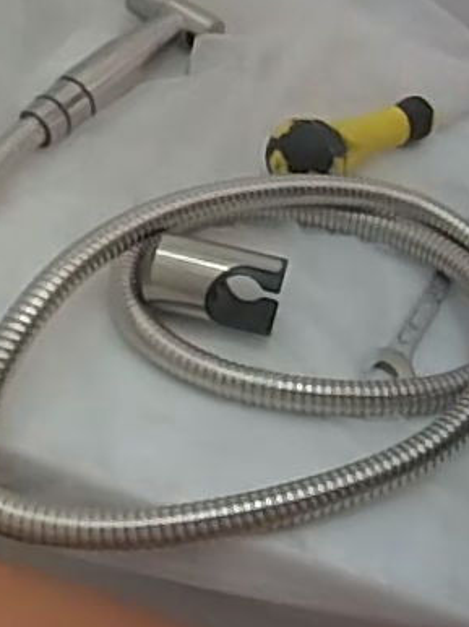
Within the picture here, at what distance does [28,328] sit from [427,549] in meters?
0.156

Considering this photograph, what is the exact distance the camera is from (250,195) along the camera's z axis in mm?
387

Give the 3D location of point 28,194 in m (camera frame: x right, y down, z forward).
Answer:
(-0.089, -0.052, 0.405)

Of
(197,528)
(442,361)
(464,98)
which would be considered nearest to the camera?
(197,528)

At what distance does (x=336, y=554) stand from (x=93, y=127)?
229 mm

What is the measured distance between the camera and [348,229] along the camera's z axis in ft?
1.362

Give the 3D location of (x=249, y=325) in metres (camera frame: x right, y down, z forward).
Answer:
(0.006, 0.005, 0.369)

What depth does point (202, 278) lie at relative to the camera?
0.357 m

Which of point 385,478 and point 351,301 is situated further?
point 351,301

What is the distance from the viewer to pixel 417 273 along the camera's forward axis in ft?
1.331

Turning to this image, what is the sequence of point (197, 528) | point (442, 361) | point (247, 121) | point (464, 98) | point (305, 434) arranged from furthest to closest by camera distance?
point (464, 98) > point (247, 121) > point (442, 361) > point (305, 434) > point (197, 528)

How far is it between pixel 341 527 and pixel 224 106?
221mm

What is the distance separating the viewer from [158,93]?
43.9 cm

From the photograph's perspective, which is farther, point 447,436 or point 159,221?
point 159,221

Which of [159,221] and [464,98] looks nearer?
[159,221]

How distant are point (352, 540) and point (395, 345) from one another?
94 millimetres

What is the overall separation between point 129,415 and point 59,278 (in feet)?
0.180

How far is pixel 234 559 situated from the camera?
30.4 centimetres

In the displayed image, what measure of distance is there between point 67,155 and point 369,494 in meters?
0.209

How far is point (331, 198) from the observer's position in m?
0.402

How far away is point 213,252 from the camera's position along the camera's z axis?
1.182 ft

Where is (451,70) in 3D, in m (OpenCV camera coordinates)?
(0.121, -0.135, 0.504)

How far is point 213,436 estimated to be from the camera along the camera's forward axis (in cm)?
33.2
